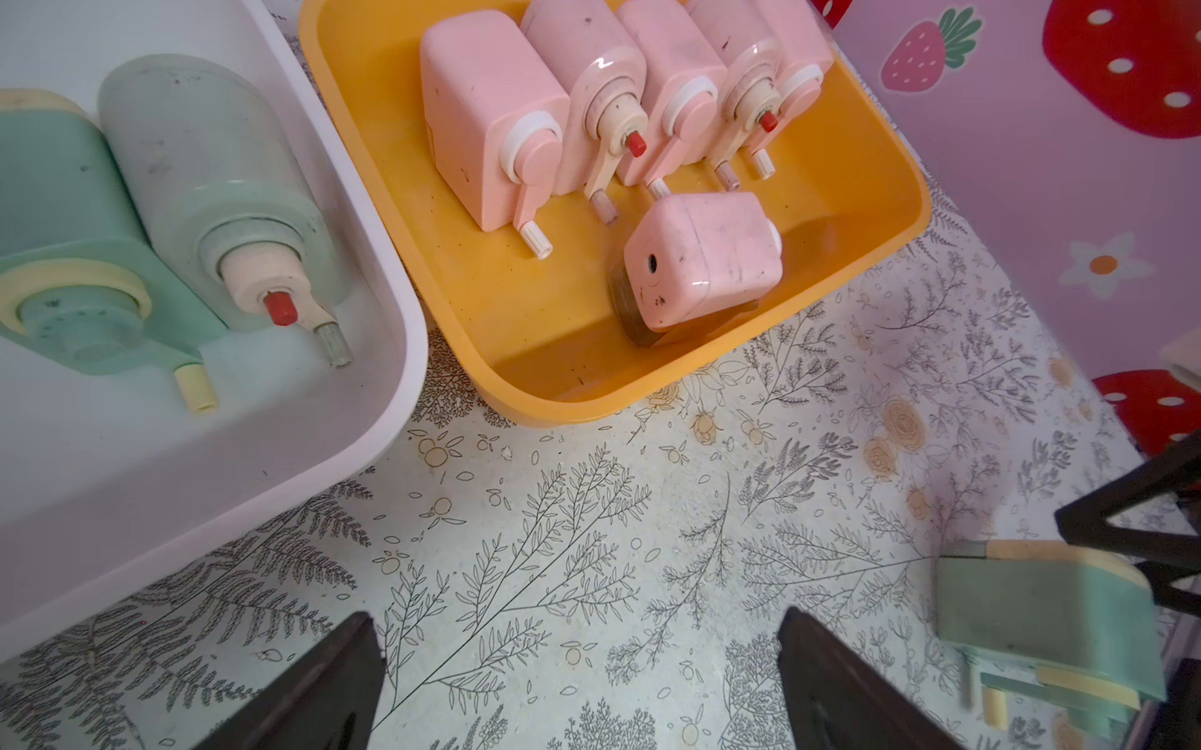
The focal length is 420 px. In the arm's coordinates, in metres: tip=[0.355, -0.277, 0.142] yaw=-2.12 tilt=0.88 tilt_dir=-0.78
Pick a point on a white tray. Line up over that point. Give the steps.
White tray: at (135, 482)
Where the gripper would land: (520, 593)
Offset right in the picture ≈ -0.169 m
Offset up in the picture ≈ 0.044 m
Picture right, in the arm's axes = (cos(yaw), sin(yaw)) = (cos(-2.12), sin(-2.12)) = (-0.522, -0.853)
Picture up, in the arm's axes = (-sin(yaw), cos(yaw)) = (0.853, -0.522)
Move = offset right × picture right + offset up × picture up = -0.169 × (-0.522, -0.853) + 0.044 × (0.853, -0.522) = (0.126, 0.121) m
New position = tip + move = (0.355, -0.277) + (0.126, 0.121) = (0.481, -0.156) m
Length of the move = √(0.126² + 0.121²) = 0.175 m
Lined up to begin with (within 0.02 m)? 0.175 ≥ 0.02, so no
